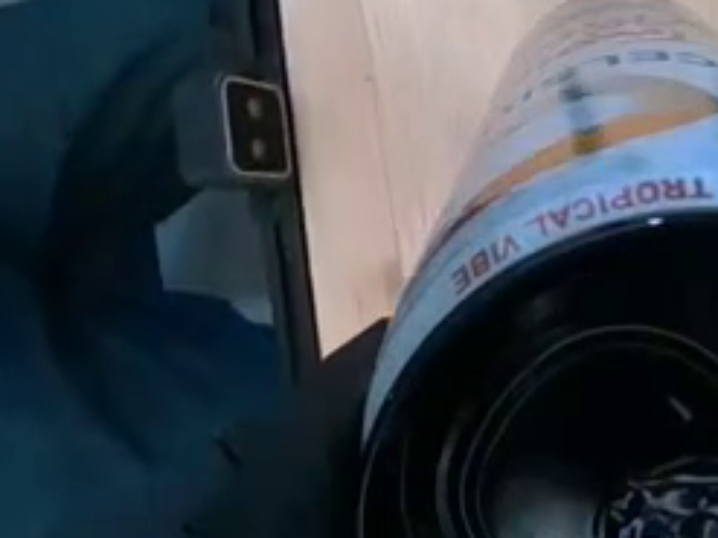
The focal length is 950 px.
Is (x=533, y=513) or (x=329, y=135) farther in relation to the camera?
(x=329, y=135)

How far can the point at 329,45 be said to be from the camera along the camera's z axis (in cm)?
45.9

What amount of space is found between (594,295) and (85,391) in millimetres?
797

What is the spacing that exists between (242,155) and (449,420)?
361 mm

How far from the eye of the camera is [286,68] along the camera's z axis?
1.536 ft

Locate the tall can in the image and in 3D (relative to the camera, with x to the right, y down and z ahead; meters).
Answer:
[667,341], at (0.024, 0.006, 0.072)

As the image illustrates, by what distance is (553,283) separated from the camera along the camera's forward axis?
0.072 m

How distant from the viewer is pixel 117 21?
760 mm

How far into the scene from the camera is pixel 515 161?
0.300ft

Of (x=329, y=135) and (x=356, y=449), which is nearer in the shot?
(x=356, y=449)

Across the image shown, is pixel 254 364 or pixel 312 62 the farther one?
pixel 254 364

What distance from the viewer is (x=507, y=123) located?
0.113 metres

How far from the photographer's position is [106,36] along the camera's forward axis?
2.482ft

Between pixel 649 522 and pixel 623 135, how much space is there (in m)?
0.034

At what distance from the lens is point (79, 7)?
0.782 meters

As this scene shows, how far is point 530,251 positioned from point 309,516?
25 mm

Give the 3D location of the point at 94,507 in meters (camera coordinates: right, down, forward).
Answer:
(-0.197, 0.184, 0.824)

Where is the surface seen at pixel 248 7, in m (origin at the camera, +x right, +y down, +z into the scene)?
(-0.051, -0.127, 0.474)
